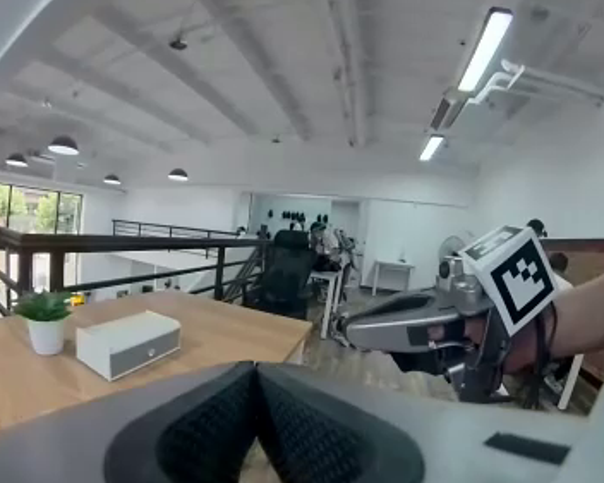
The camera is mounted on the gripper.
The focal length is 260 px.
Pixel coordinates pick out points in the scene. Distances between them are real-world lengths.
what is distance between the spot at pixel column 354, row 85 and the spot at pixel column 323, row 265 2.71 m
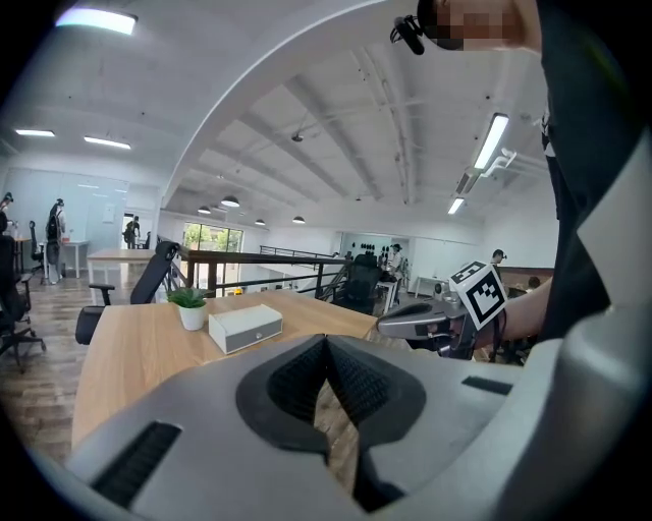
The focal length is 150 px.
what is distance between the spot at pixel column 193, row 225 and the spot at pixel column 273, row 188 3.43 m
